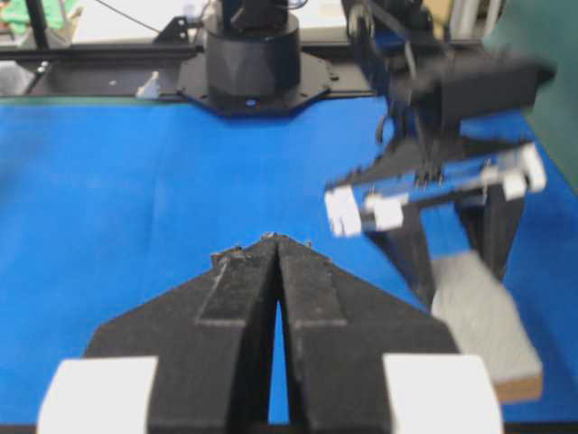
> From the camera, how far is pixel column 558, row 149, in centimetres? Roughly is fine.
Pixel column 558, row 149 sits about 67 cm away.
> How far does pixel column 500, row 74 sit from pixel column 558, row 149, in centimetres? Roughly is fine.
roughly 41 cm
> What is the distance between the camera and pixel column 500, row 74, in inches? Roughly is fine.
12 in or so.
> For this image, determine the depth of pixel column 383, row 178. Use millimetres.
Estimated at 360 mm.
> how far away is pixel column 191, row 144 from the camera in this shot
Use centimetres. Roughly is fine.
69 cm or so.
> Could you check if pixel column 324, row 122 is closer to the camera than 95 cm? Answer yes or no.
yes
